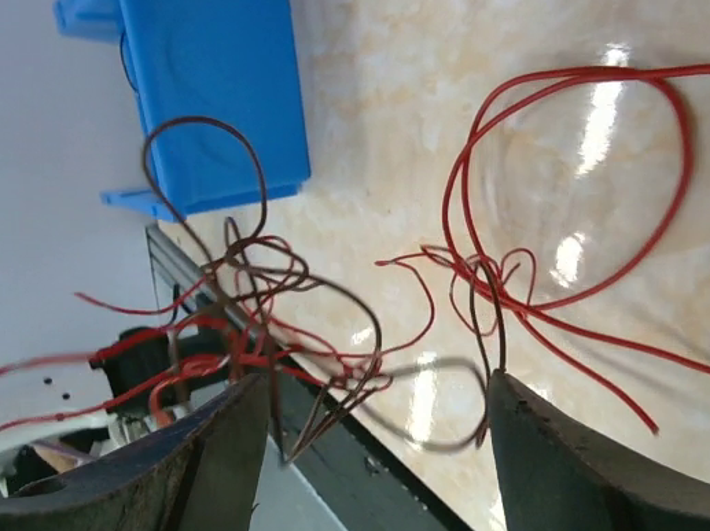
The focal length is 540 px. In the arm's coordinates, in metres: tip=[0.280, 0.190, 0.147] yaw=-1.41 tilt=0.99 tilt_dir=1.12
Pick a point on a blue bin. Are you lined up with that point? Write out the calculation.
Blue bin: at (208, 45)
Where the gripper would land if lowered vertically: (630, 287)
Gap right in the image ≈ -0.260 m
Gap up in the image ≈ 0.105 m
Image right, in the arm's axes = (cos(yaw), sin(yaw)) = (cos(-1.41), sin(-1.41)) = (0.160, -0.987)
Image up, in the arm's axes = (-sin(yaw), cos(yaw)) = (0.987, 0.160)
Move = gap right * image right + gap up * image up = -0.260 * (0.160, -0.987) + 0.105 * (0.987, 0.160) = (0.062, 0.273) m
Target = tip + move = (0.280, 0.190) + (0.062, 0.273) = (0.342, 0.463) m
Distance to move = sqrt(0.062^2 + 0.273^2) = 0.280 m
Lined up (within 0.02 m)? 0.280 >= 0.02, so no
